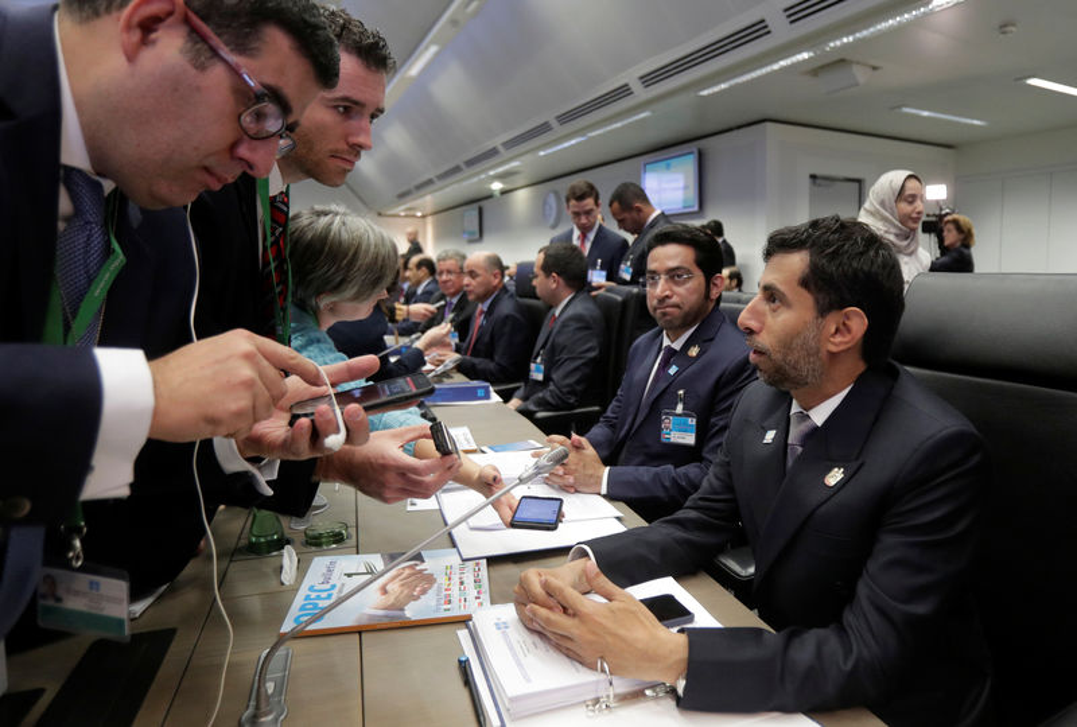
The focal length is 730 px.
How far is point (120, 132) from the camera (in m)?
0.619
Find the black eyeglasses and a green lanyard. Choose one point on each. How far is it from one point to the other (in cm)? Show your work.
Black eyeglasses: pixel (264, 101), depth ≈ 65.1 cm
Green lanyard: pixel (74, 335), depth ≈ 65.9 cm
Difference in the image plane ≈ 27.3 cm
Depth difference = 65.9 - 65.1 = 0.8 cm
Straight-line distance = √(difference in the image plane² + depth difference²) = √(27.3² + 0.8²) = 27.3 cm
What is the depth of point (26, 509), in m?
0.505
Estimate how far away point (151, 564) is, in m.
0.881
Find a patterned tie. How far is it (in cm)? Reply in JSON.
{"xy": [81, 248], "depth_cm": 67.2}
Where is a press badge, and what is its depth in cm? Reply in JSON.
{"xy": [85, 601], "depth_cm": 66.9}
